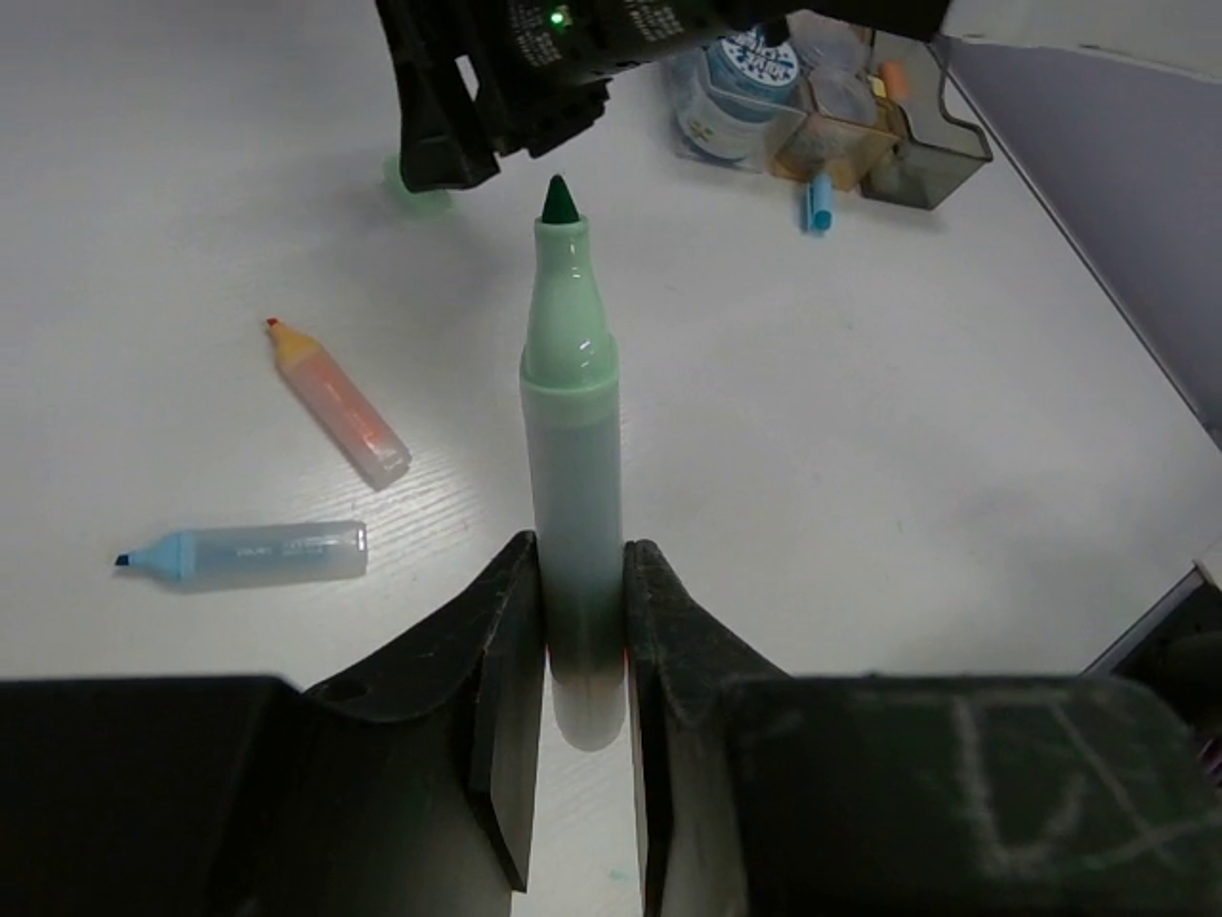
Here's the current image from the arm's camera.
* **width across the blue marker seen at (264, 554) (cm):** 2.5
